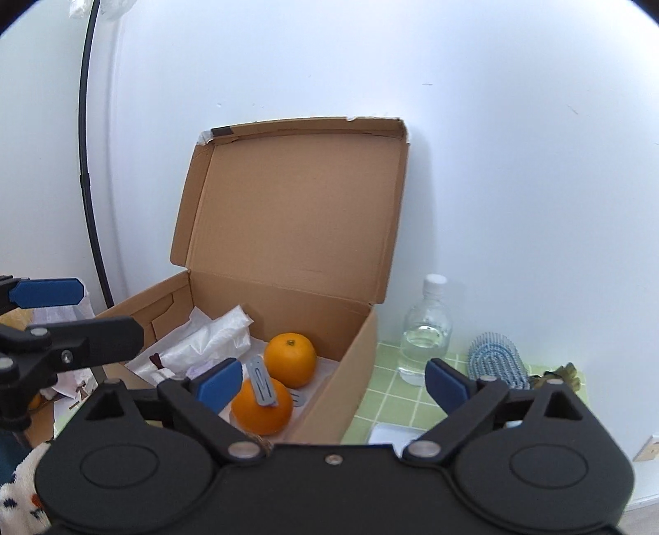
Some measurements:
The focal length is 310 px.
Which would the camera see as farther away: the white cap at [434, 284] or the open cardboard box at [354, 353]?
the white cap
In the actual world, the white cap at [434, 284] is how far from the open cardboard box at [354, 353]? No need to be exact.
approx. 13 cm
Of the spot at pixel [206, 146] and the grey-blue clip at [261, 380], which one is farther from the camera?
the spot at pixel [206, 146]
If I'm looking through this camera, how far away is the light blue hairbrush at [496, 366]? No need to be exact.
approx. 34 cm
